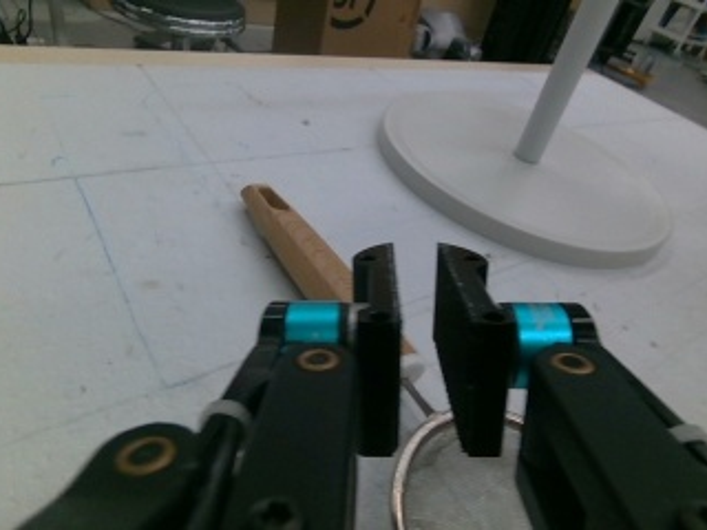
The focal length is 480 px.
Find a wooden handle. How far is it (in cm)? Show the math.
Location: (319, 270)
Endpoints: (278, 259), (314, 230)
Span in the image = √((314 − 278)² + (259 − 230)²) = 46 px
Real span ≈ 1.9 cm
Distance = focal length × real span / span in the image = 480 × 1.9 / 46 = 19.8 cm
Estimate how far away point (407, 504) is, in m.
0.144
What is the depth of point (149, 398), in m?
0.150
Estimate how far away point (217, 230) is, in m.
0.218
